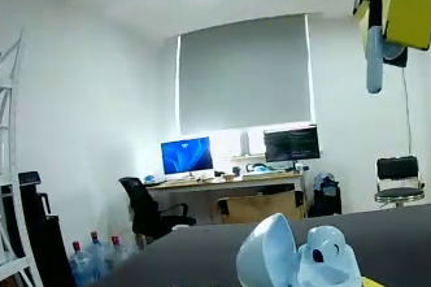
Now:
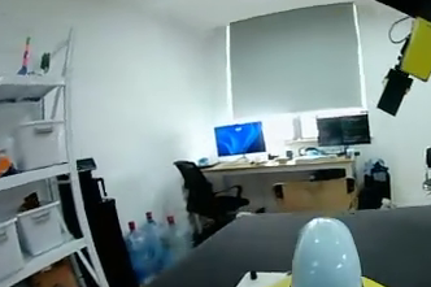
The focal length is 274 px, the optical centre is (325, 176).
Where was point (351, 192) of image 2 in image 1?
[300, 206]
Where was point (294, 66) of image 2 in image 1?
[242, 80]
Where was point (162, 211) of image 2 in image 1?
[107, 230]
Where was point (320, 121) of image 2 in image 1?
[267, 136]
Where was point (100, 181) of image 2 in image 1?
[44, 196]
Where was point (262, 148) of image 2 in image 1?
[209, 165]
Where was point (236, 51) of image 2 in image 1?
[186, 63]
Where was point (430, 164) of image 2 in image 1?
[381, 175]
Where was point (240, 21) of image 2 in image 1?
[191, 32]
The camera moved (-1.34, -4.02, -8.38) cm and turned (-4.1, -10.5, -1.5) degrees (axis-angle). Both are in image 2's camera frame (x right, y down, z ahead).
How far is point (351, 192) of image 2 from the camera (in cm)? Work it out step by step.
Same point in image 1: (300, 206)
Lens distortion: small
With the camera's turn undone = (300, 206) rotated by (4.1, 10.5, 1.5) degrees = (350, 186)
Disparity in y = 186 - 192 = -6 px, too small to triangulate
Estimated depth: about 159.9 cm
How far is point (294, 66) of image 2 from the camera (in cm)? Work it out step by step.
Same point in image 1: (242, 80)
Lens distortion: too large to triangulate
Estimated depth: about 287.7 cm
